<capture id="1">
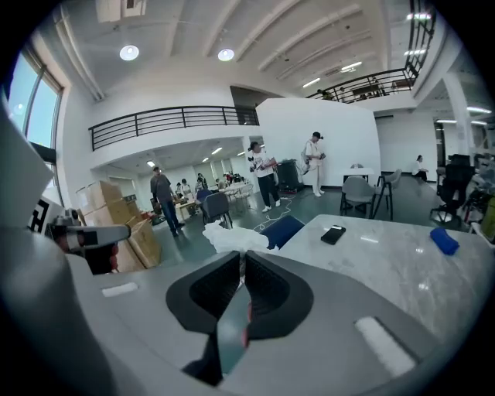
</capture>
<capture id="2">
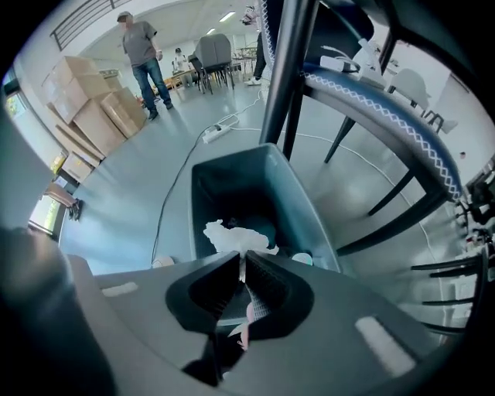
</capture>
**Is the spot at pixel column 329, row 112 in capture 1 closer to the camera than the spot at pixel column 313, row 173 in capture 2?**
no

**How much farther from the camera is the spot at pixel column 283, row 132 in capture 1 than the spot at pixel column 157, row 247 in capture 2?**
10.5 feet

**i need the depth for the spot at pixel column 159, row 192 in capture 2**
1.8 feet

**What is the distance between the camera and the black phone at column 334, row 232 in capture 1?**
1.5 feet

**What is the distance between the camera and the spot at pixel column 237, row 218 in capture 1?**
8.5 feet

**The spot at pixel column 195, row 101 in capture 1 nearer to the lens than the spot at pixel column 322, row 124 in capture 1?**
no

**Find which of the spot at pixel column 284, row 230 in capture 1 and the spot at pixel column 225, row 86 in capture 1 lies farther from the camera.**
the spot at pixel column 225, row 86 in capture 1

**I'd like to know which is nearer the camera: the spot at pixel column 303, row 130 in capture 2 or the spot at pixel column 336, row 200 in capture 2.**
the spot at pixel column 336, row 200 in capture 2

